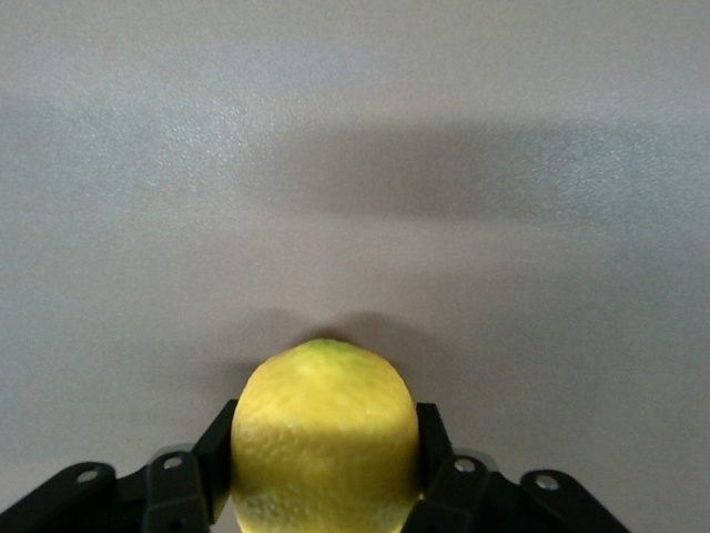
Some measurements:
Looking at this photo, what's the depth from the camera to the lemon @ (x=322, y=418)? 12.0 centimetres
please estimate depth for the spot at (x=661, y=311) 16.3 centimetres
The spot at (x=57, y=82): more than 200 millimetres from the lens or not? No
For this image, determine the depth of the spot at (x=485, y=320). 16.4 centimetres
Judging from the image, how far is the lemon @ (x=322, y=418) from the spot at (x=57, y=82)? 14.0 centimetres
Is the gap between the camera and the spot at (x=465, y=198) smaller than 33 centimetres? Yes
